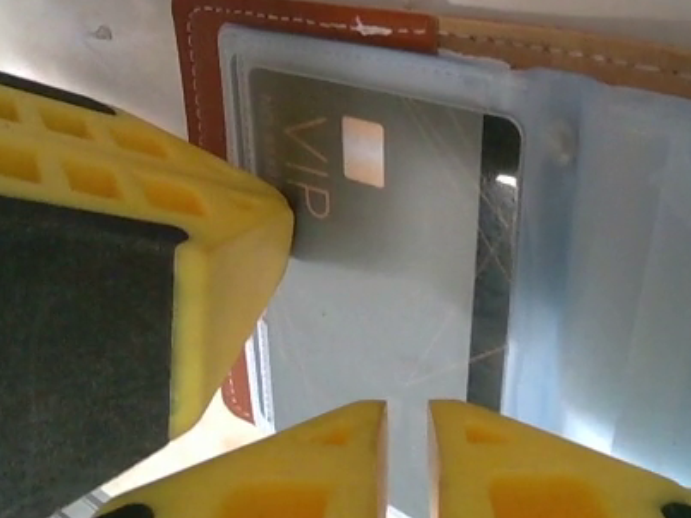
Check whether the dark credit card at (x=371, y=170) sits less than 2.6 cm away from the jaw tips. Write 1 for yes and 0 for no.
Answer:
0
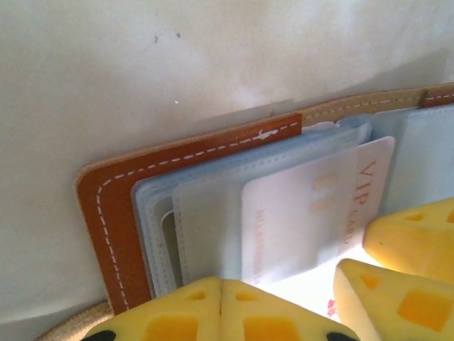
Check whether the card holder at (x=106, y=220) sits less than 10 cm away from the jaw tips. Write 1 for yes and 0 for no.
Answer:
1
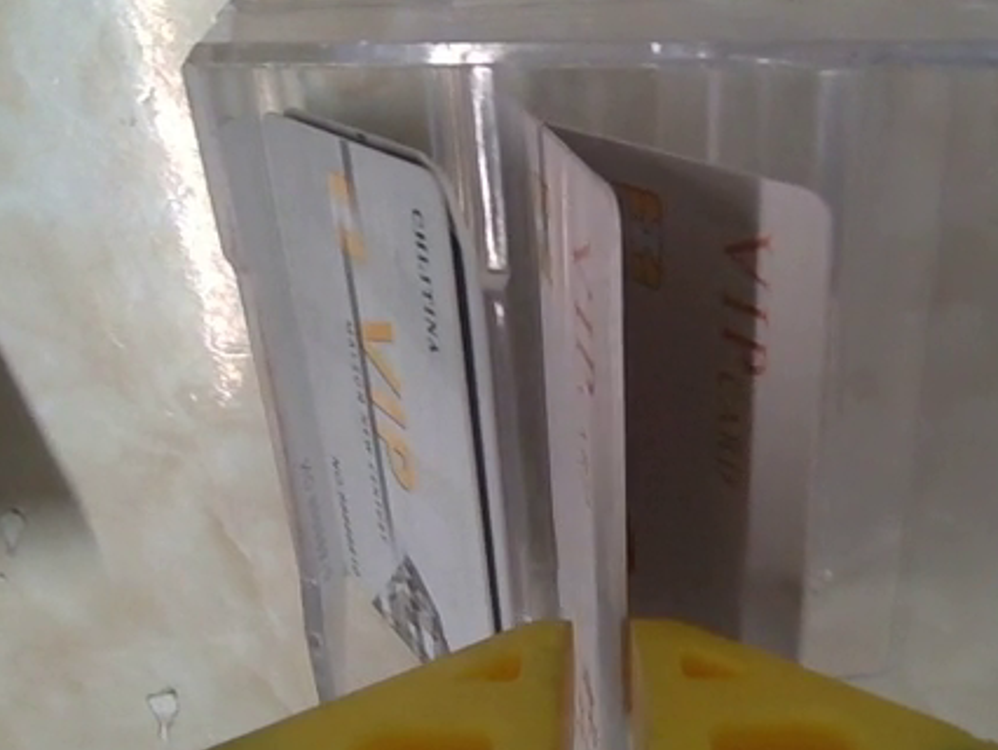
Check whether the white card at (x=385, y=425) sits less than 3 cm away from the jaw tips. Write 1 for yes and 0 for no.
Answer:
0
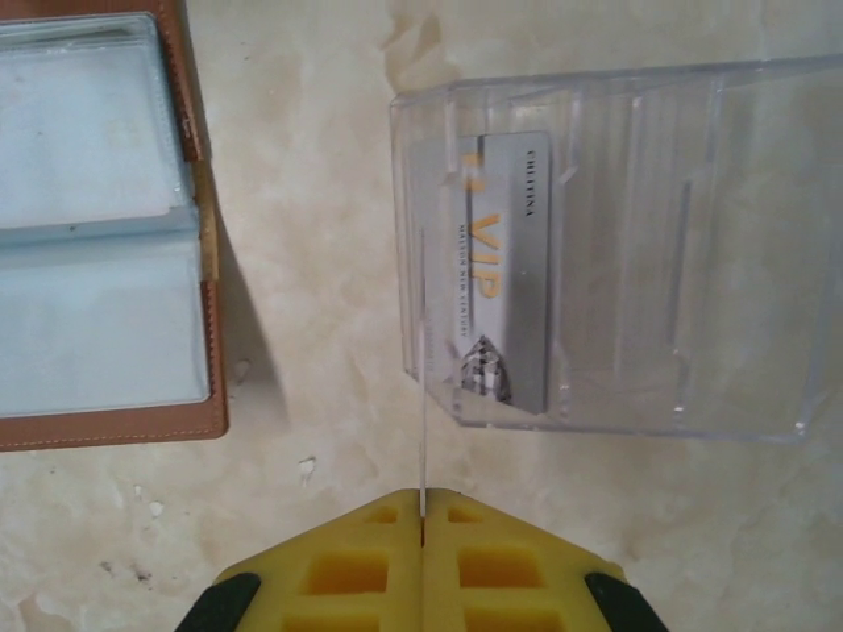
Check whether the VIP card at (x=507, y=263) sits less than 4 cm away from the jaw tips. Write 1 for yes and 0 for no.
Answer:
0
